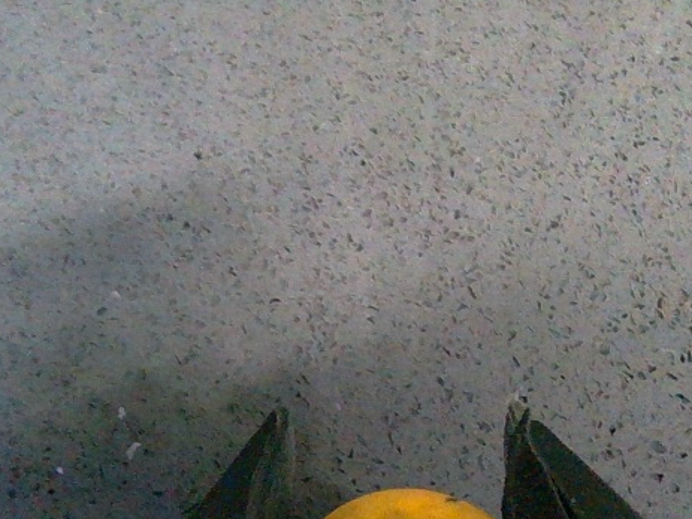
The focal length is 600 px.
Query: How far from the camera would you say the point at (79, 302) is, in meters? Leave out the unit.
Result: 0.173
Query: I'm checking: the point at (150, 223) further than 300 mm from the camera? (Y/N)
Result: N.
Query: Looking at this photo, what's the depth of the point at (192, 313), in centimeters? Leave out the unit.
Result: 16.9
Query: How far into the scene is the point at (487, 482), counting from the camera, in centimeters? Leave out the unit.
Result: 13.9
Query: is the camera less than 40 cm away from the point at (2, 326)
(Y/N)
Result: Y.
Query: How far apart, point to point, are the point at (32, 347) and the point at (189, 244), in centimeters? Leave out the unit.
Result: 5.3
